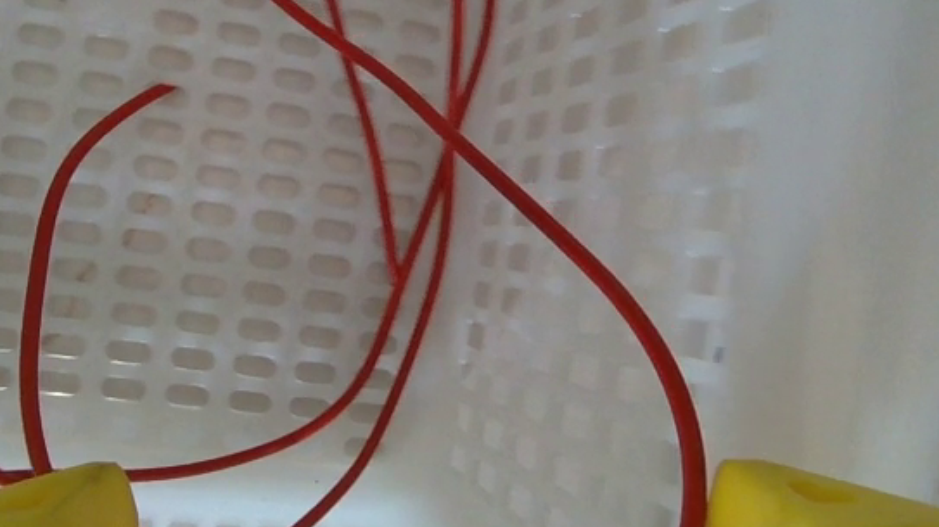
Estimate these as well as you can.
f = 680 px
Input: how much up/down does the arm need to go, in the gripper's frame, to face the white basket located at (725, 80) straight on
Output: Should be 48 mm up.
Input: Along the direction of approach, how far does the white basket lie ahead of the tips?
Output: Roughly 43 mm.
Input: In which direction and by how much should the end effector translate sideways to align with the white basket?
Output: That's 50 mm right.
